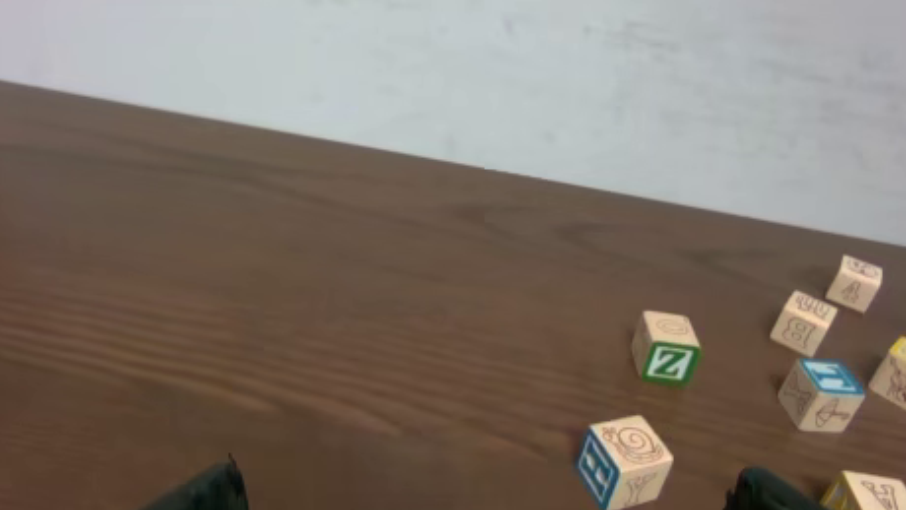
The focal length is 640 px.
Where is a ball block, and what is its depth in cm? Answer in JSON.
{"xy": [820, 392], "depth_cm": 35.0}
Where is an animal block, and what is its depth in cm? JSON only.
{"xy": [871, 501], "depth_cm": 29.0}
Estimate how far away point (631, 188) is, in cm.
60.0
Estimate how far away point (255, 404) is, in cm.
31.7
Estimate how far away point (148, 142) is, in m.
0.536
